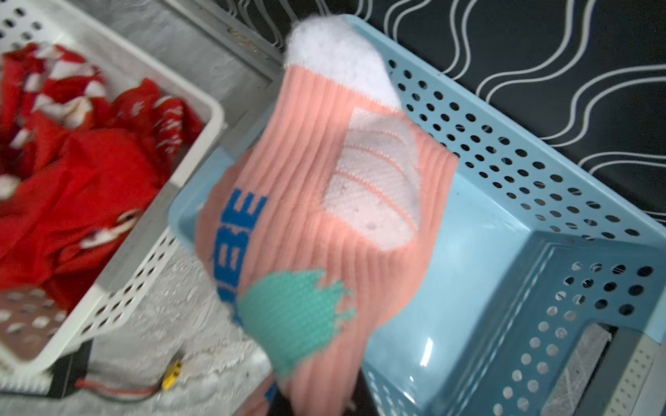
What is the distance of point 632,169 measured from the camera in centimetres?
17.0

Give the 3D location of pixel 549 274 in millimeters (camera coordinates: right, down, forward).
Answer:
(200, 57, 249)

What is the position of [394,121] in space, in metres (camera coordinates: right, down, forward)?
(0.028, -0.038, 0.121)

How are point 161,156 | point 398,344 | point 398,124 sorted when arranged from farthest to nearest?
point 398,344 → point 161,156 → point 398,124

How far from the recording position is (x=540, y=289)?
0.250m

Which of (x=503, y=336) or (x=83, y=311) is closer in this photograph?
(x=83, y=311)

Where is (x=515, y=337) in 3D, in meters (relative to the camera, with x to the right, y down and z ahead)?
(0.167, 0.110, 0.247)

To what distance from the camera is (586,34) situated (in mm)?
128

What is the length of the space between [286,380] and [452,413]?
0.817 feet

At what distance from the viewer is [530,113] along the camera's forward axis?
18.0cm

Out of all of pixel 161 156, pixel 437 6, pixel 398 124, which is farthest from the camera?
pixel 161 156

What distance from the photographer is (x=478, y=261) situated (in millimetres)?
259

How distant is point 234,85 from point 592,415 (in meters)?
0.395

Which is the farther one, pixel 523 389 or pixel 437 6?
pixel 523 389

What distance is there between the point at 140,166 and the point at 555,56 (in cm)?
26.2

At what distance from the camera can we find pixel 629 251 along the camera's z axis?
0.667 feet

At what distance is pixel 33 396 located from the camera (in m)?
0.217

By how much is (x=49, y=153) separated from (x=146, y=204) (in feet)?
0.327

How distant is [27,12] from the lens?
0.260m

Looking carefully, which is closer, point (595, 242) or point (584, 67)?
point (584, 67)

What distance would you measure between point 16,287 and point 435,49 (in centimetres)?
36.1

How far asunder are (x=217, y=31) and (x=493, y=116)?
0.318 metres

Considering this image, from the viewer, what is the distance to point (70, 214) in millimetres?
182
